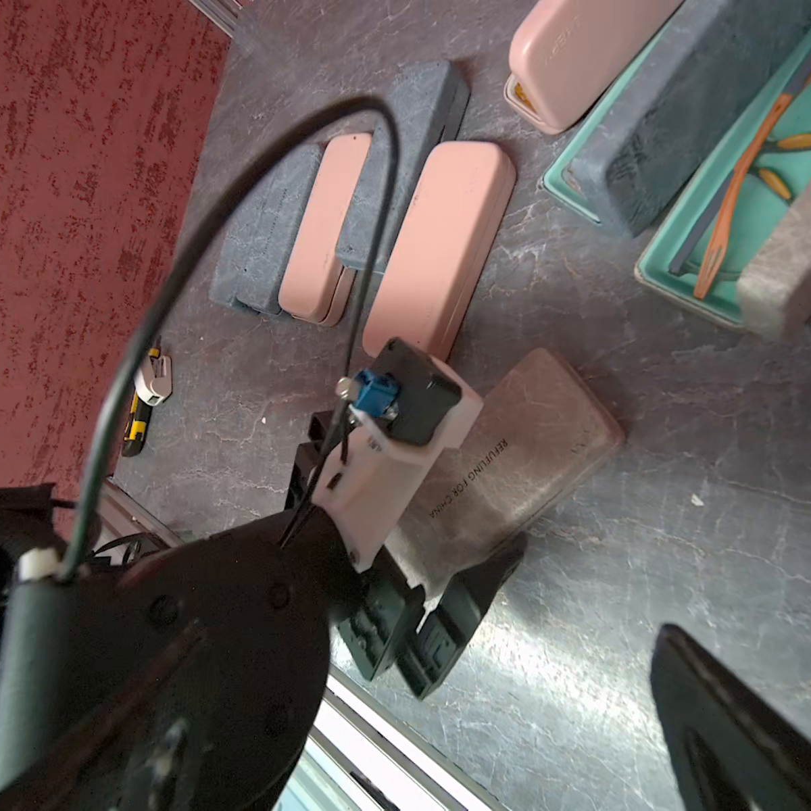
Prompt: Give the pixel coordinates of any case. Don't guess: give "n/a" if it isn't shown.
Response: [532, 435]

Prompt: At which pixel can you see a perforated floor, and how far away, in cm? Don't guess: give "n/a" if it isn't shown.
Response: n/a

